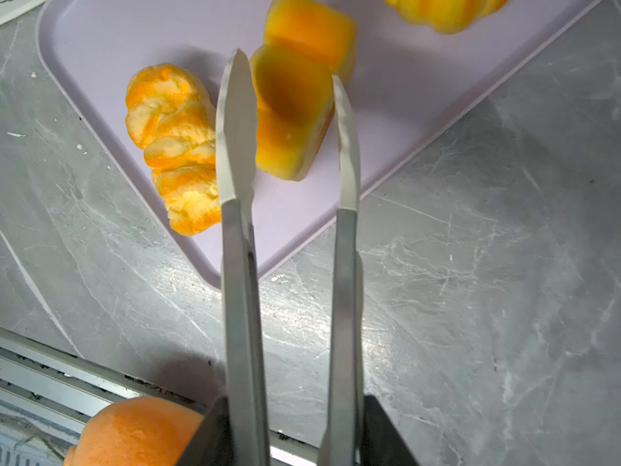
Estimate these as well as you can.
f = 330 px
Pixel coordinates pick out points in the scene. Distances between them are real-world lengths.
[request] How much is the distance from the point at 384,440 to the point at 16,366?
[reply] Around 380 mm, point to point.
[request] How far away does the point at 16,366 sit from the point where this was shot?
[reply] It's 300 mm away.
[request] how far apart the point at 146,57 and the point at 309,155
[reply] approx 163 mm
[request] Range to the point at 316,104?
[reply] About 182 mm from the camera.
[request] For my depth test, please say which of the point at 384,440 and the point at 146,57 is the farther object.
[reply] That would be the point at 146,57.
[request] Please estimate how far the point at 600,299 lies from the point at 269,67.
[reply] Approximately 275 mm.
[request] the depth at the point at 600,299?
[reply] About 248 mm from the camera.
